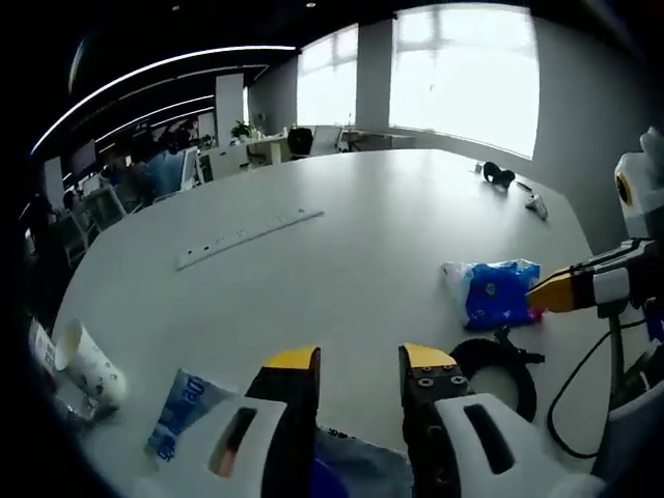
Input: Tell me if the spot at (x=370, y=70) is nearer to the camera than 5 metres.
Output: yes
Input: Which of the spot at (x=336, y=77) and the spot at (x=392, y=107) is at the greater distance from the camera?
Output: spot at (x=336, y=77)
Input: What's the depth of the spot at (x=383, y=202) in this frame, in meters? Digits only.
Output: 0.471
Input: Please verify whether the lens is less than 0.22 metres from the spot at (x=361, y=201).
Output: no
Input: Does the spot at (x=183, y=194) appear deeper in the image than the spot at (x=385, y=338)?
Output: yes
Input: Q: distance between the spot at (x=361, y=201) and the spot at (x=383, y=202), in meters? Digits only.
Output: 0.048
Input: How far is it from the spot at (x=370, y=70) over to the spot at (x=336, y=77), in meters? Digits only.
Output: 0.782
